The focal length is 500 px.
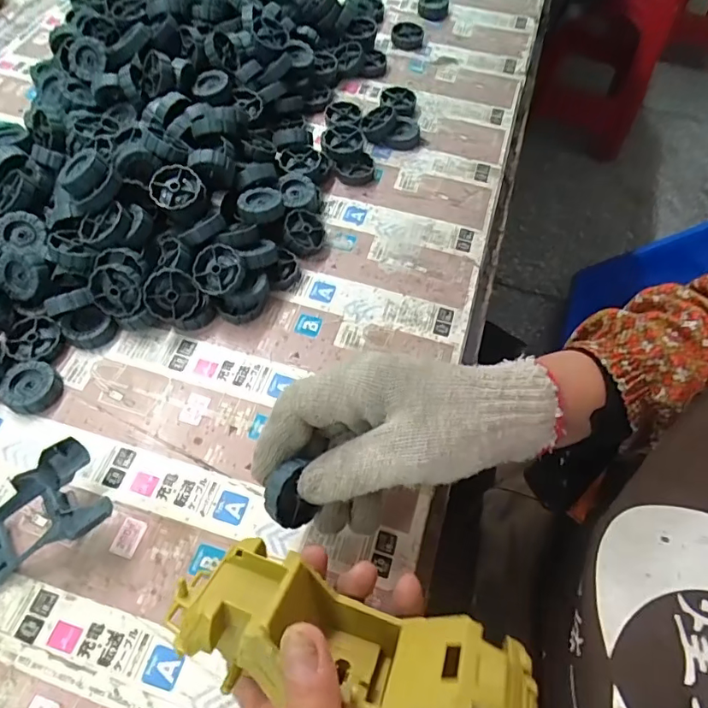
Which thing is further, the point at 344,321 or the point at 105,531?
the point at 344,321

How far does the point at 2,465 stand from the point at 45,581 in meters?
0.090

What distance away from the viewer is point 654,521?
25.7 cm

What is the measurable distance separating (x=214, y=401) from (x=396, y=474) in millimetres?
177

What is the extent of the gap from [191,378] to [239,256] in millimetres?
103

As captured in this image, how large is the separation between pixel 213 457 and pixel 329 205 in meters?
0.261

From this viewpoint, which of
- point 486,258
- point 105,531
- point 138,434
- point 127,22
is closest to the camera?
point 105,531

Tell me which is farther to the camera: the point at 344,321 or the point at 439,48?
the point at 439,48

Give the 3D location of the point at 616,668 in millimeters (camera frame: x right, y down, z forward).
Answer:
(136, 163, 260)

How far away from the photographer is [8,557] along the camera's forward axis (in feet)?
1.029

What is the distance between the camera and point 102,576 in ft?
1.035

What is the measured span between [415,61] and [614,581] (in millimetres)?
547

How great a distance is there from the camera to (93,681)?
0.288 m

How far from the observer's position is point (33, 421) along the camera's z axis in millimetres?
365

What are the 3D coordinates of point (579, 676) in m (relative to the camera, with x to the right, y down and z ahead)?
(0.123, 0.176, 0.272)

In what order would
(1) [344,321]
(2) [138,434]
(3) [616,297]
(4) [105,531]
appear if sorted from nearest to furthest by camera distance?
(4) [105,531]
(2) [138,434]
(1) [344,321]
(3) [616,297]

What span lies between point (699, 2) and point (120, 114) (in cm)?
179.4

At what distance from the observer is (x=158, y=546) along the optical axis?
0.325 meters

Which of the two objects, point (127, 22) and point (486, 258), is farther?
point (127, 22)

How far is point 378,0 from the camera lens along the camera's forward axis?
612 millimetres

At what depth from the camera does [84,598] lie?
30.9cm

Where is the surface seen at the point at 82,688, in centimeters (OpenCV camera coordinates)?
(-15.4, 19.0, 28.6)

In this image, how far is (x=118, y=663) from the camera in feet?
0.962
